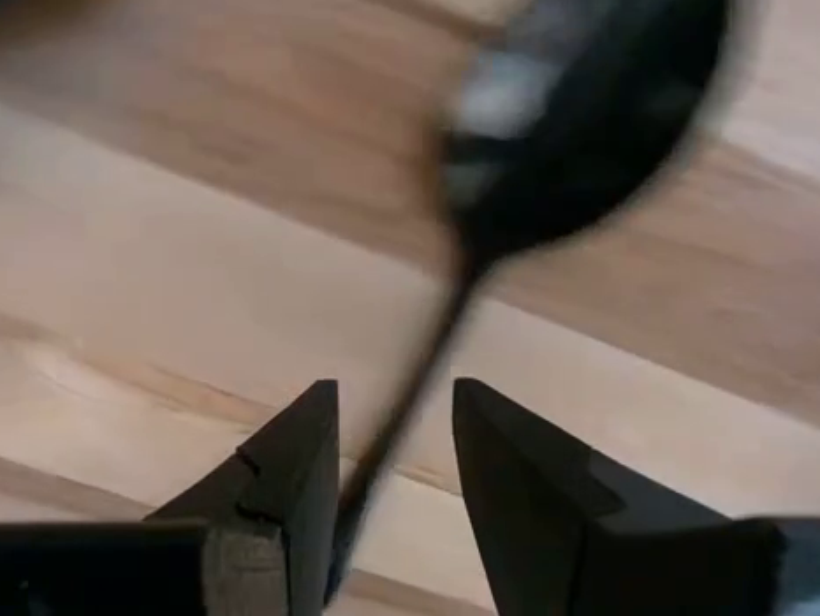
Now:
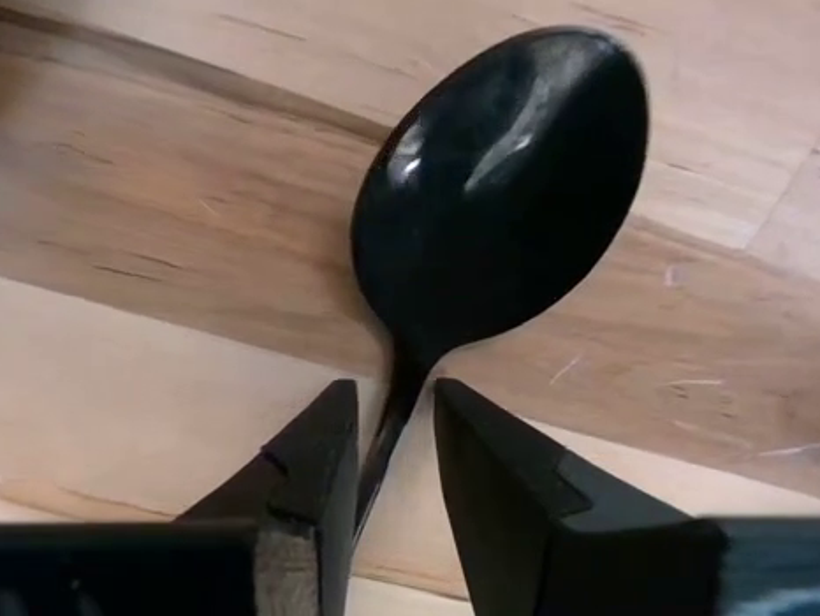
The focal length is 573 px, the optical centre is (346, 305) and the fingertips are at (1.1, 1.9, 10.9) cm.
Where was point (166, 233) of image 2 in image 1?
[261, 114]
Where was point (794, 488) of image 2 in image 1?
out of view
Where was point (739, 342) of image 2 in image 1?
[795, 272]
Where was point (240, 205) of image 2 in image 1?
[331, 90]
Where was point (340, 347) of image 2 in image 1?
[411, 243]
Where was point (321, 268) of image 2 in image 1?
[399, 162]
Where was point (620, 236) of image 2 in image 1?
[690, 152]
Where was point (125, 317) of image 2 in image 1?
[219, 196]
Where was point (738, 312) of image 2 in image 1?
[796, 240]
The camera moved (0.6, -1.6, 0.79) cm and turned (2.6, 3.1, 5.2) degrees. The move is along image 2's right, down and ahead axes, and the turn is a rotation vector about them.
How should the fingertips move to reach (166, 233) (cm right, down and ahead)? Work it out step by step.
Match in image 1: (261, 114)
Lens distortion: small
Without the rotation = (261, 114) rotated by (-2.6, -3.1, -5.2) degrees = (215, 150)
Shift in y = 150 - 233 = -83 px
Pixels from centre = 150 - 305 = -155 px
Depth = (focal length * move down - pixels from centre * move ahead) / shift = (573 * (-1.6) - (-155) * 0.79) / (-83) = (-916.8 - (-122.45)) / (-83) = -794.35 / (-83) = 9.6 cm
Right of the camera = (x - centre x) * depth / focal length = (166 - 346) * 9.6 / 573 = -3.0 cm
Down from the camera = (y - centre y) * depth / focal length = (233 - 305) * 9.6 / 573 = -1.2 cm
Offset = (right, down, depth) - fingertips = (-3.0, -1.2, 9.6) - (1.1, 1.9, 10.9) = (-4.1, -3.1, -1.3) cm
Would closing now pinch that exact spot? no
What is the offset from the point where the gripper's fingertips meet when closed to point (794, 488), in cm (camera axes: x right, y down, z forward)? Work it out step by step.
Match in image 1: out of view, so can't triangulate
Depth by eye ~ 12.3 cm
Right of the camera ~ 9.8 cm
Down from the camera ~ 4.0 cm
Offset = (right, down, depth) - fingertips = (9.8, 4.0, 12.3) - (1.1, 1.9, 10.9) = (8.7, 2.1, 1.4) cm
Would closing now pinch that exact spot? no
